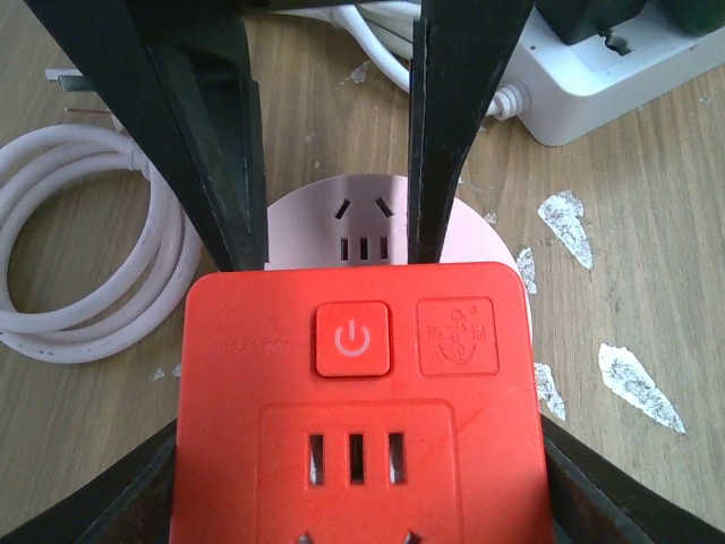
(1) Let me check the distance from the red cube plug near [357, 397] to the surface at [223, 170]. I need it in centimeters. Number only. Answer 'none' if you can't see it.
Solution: 6.1
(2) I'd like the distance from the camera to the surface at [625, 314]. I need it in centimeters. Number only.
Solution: 16.6
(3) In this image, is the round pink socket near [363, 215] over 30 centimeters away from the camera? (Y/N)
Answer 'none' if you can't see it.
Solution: N
